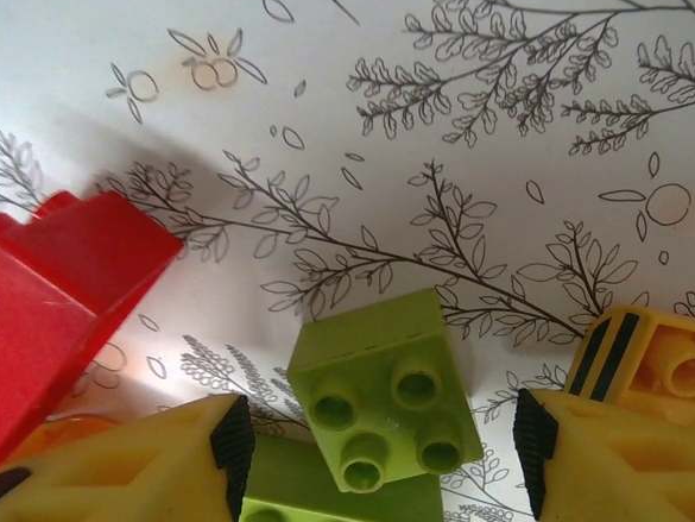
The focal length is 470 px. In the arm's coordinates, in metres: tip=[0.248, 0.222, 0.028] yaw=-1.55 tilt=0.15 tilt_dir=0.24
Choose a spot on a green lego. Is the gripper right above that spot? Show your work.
Green lego: pixel (372, 373)
Spot straight below the gripper: (383, 413)
Error right in the image ≈ -0.003 m
Error up in the image ≈ 0.011 m
Image right, in the arm's axes = (cos(yaw), sin(yaw)) = (cos(-1.55), sin(-1.55)) = (0.021, -1.000)
Image up, in the arm's axes = (-sin(yaw), cos(yaw)) = (1.000, 0.021)
Move = error right * image right + error up * image up = -0.003 * (0.021, -1.000) + 0.011 * (1.000, 0.021) = (0.011, 0.003) m
New position = tip + move = (0.248, 0.222) + (0.011, 0.003) = (0.259, 0.225) m
Length of the move = sqrt(0.011^2 + 0.003^2) = 0.011 m
Lined up (within 0.02 m)? 0.011 < 0.02, so yes
